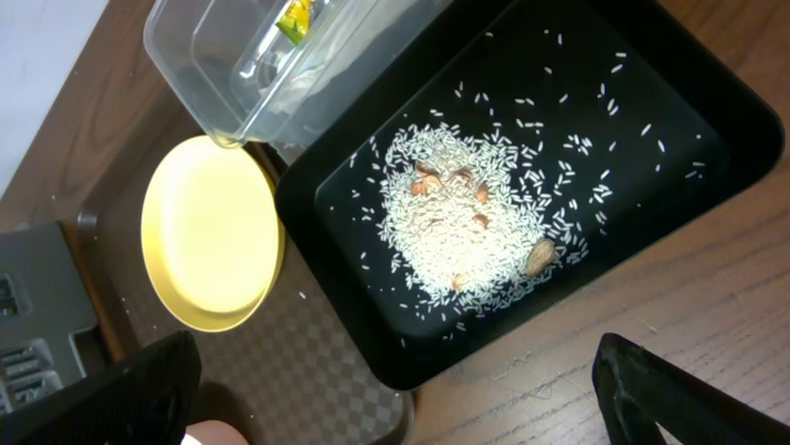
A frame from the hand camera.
<question>Determine the left-right offset of the black tray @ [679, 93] from the fingertips. Round it.</question>
<answer>Right by 17 centimeters.</answer>
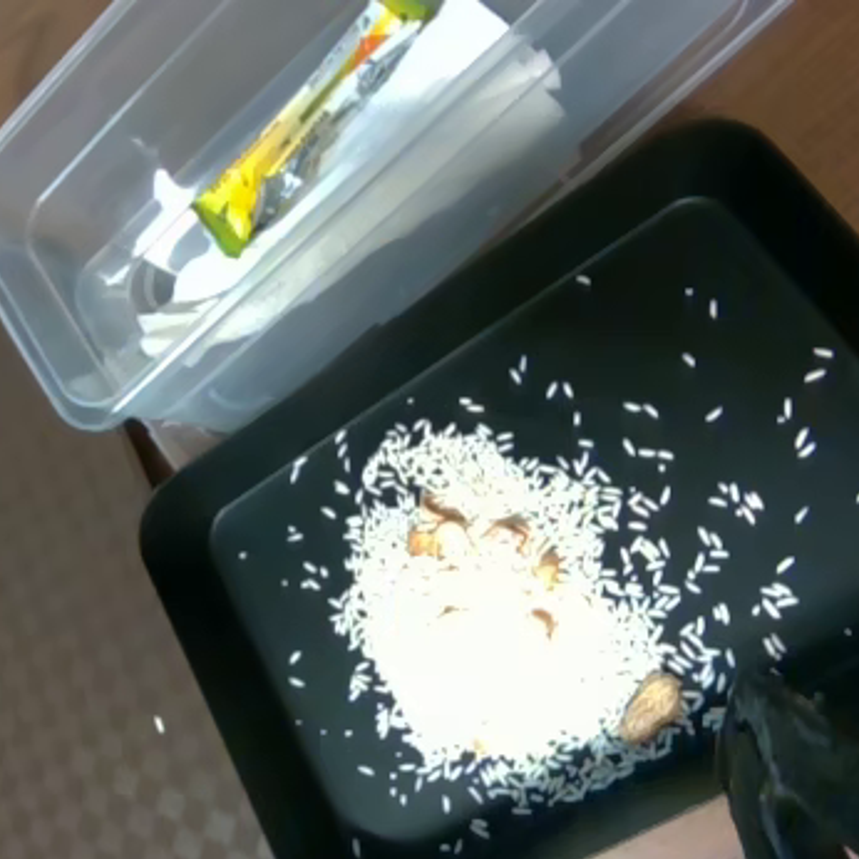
<question>Determine the left-right offset of the black tray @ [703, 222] from the fingertips. Round it.</question>
<answer>Right by 14 centimeters.</answer>
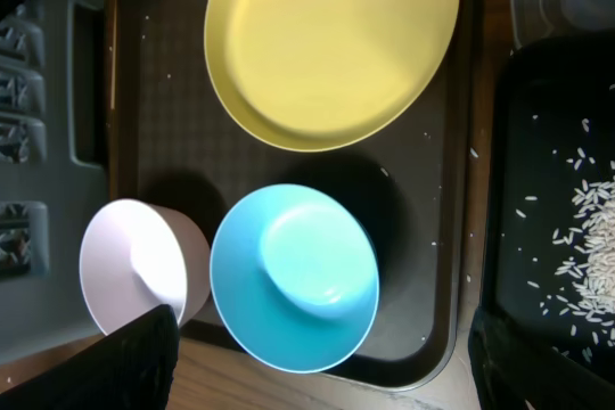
<question>Determine the left-right offset of the black tray @ [558, 75] from the fingertips. Round it.</question>
<answer>Right by 14 centimeters.</answer>
